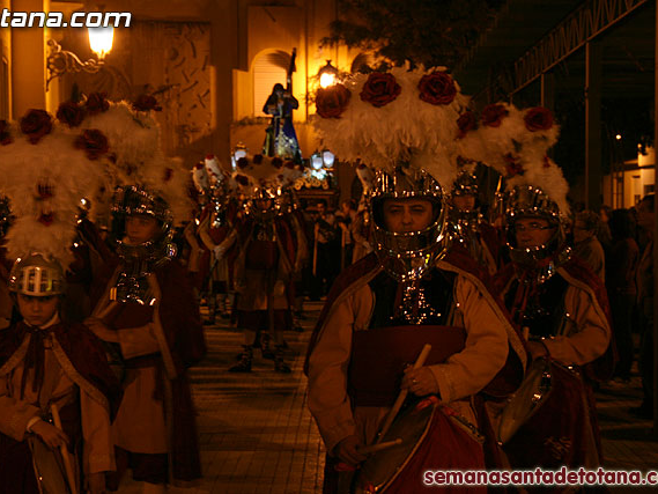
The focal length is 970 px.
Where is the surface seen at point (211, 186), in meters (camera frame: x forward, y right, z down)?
(16.77, -2.04, -1.04)

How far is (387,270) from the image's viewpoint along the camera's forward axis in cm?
457

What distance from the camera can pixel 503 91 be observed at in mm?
17154

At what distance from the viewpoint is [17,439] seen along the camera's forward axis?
15.5ft

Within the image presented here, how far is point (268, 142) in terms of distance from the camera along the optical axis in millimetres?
34345

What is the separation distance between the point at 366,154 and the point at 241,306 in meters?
8.23

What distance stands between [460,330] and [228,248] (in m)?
9.32

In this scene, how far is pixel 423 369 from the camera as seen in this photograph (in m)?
4.17

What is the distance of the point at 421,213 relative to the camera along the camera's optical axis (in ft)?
15.4

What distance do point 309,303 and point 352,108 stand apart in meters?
18.6

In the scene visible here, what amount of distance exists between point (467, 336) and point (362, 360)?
0.49 meters

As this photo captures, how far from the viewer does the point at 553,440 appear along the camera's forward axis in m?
5.75

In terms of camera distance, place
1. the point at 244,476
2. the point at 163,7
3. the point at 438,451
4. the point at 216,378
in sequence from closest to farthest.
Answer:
1. the point at 438,451
2. the point at 244,476
3. the point at 216,378
4. the point at 163,7

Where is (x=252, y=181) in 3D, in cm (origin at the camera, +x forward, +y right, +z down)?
(1529, -120, -104)

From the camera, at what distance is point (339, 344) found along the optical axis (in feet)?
14.5

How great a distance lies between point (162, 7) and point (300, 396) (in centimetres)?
2815

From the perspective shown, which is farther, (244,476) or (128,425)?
(244,476)

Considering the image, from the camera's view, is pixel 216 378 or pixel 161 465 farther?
pixel 216 378

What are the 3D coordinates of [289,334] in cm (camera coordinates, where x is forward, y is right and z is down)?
(1686, -68, 153)

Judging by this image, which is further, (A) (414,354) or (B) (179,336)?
(B) (179,336)

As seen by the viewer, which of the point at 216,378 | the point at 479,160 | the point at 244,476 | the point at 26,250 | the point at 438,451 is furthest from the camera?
the point at 216,378

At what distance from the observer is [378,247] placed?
4.63 meters

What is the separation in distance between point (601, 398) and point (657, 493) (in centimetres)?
378
